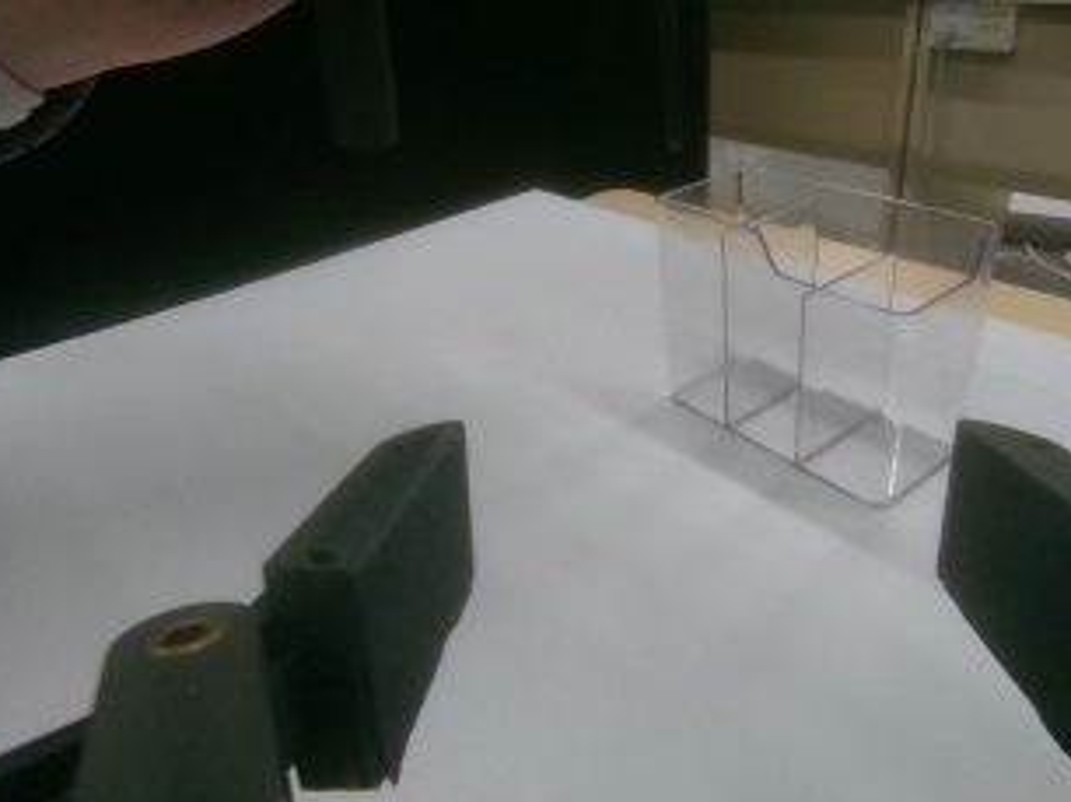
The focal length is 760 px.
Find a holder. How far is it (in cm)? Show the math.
Pixel: (782, 295)
Endpoints: (666, 302), (970, 370)
Size in the image = sqrt((970 - 666)^2 + (370 - 302)^2) = 312 px
Actual size: about 13.0 cm
Depth = focal length * actual size / size in the image = 760 * 13.0 / 312 = 31.7 cm
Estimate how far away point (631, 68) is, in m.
1.01
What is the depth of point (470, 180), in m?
0.82
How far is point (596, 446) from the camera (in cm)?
34.6
